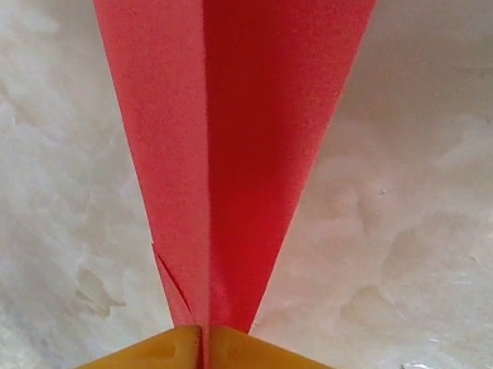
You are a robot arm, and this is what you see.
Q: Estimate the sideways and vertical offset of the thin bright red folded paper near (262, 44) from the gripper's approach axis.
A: 1.3 cm to the right, 4.9 cm up
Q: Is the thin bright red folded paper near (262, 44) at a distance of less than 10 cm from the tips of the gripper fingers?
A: yes
